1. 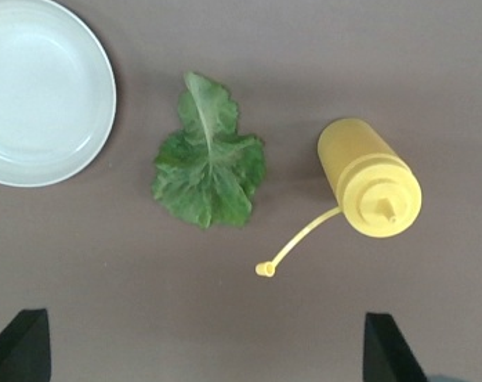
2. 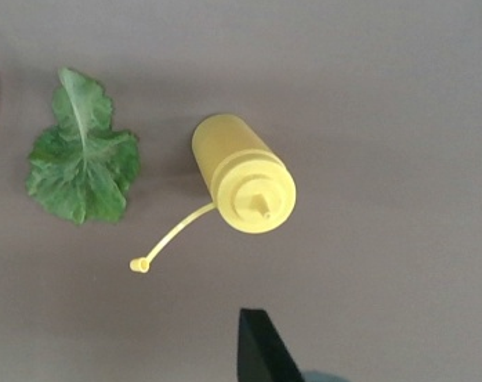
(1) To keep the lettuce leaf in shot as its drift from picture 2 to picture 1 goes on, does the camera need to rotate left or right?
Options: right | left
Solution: right
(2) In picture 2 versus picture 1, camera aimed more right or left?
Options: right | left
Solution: right
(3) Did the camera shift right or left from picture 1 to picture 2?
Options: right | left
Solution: right
